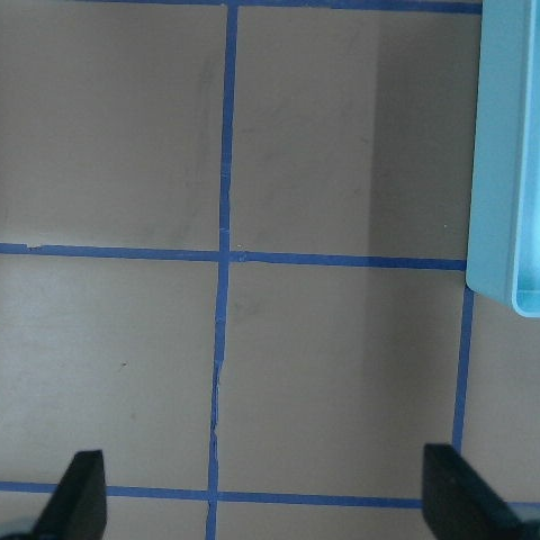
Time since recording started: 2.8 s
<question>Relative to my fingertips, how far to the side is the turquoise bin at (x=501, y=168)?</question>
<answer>right by 0.22 metres</answer>
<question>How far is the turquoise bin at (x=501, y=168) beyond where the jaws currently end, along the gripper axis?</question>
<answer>0.29 metres</answer>
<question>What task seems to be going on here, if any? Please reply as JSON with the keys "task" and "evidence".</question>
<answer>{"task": "unclear", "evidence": "The gripper is open and holds nothing, and no task can be made out from this view."}</answer>
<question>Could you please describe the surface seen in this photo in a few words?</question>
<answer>A flat, greyish-brown surface with taped lines</answer>
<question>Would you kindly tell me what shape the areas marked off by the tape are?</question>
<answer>The areas marked off by the tape are roughly rectangular.</answer>
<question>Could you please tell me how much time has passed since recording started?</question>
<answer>It has been 2.8 seconds since recording started.</answer>
